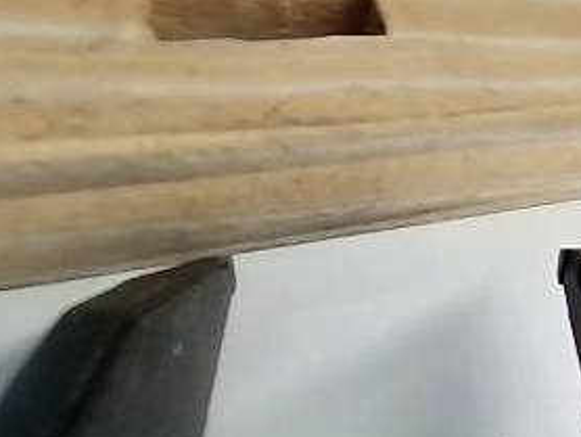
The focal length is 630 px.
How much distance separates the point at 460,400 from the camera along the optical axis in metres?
0.11

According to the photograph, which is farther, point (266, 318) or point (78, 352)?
point (266, 318)

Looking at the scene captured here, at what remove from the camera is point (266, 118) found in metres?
0.10

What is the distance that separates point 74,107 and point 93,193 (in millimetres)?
12

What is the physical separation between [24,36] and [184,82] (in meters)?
0.02

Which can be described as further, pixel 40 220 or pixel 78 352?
pixel 40 220

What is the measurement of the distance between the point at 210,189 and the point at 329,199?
0.02 m

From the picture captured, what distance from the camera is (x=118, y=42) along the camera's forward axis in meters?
0.10

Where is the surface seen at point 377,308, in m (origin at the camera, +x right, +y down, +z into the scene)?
(0.016, 0.017, 0.118)

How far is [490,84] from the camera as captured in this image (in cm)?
10.7

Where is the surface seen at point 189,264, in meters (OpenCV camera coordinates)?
(-0.014, 0.006, 0.093)

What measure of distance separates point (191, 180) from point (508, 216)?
7.3cm

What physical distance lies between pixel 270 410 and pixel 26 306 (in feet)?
0.14

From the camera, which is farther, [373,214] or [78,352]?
[373,214]

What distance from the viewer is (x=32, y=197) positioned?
9.6cm

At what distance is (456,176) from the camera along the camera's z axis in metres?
0.12

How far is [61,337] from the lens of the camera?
74 mm

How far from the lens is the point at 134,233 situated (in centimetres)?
10.8

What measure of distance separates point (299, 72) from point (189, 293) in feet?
0.13

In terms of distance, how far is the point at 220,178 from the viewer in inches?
3.96

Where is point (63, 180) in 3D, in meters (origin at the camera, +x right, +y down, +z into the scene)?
(-0.030, -0.005, 0.094)
